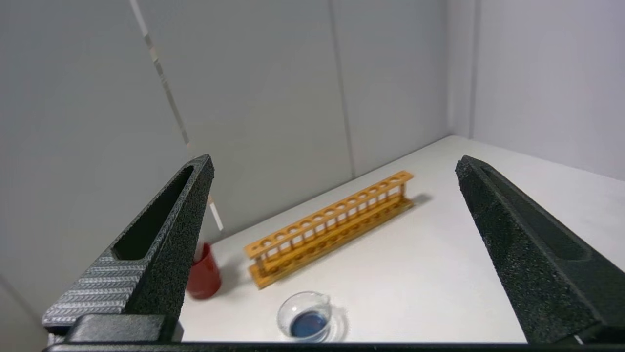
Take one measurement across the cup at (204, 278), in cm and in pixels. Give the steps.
Physical span: about 10.2 cm
Endpoints: (200, 300), (211, 251)
Apparent span = sqrt((211 - 200)^2 + (300 - 251)^2) = 50 px
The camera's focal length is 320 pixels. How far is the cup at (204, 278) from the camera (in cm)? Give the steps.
Distance = focal length * physical span / apparent span = 320 * 10.2 / 50 = 65.3 cm
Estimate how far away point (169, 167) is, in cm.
67.8
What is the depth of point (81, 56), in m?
0.541
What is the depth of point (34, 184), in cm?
57.6
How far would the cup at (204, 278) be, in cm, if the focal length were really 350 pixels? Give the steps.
Distance = focal length * physical span / apparent span = 350 * 10.2 / 50 = 71.4 cm
